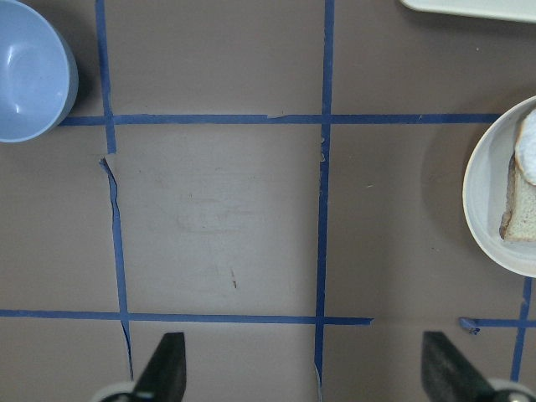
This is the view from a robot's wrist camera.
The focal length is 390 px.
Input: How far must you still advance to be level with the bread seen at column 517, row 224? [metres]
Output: About 0.261 m
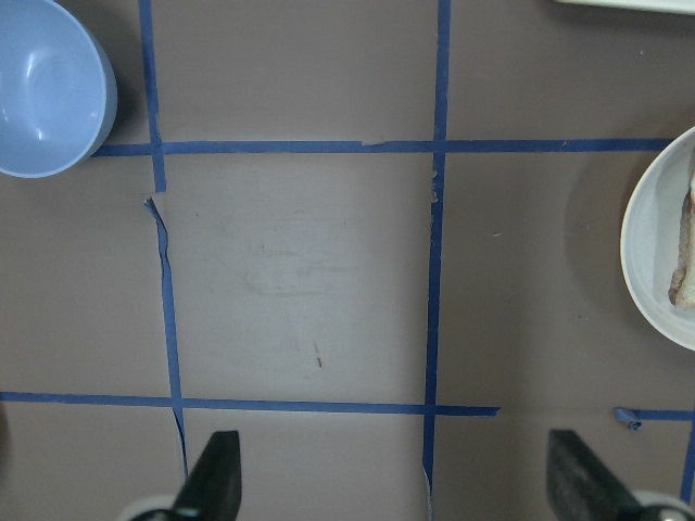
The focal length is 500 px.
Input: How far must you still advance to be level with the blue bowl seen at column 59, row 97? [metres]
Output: About 0.278 m
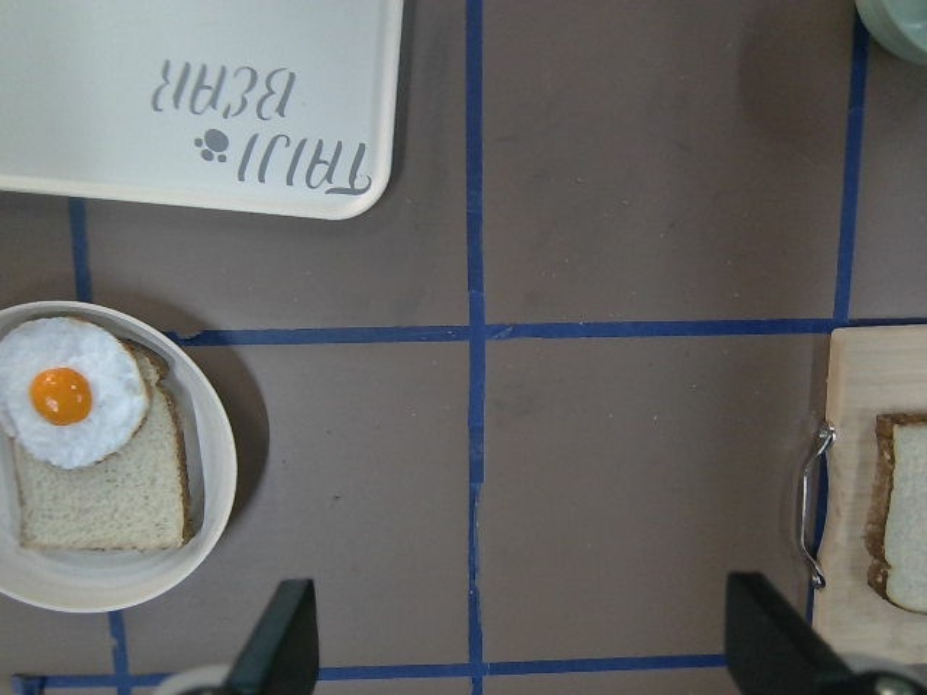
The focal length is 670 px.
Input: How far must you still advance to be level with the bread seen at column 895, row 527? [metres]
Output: About 0.263 m
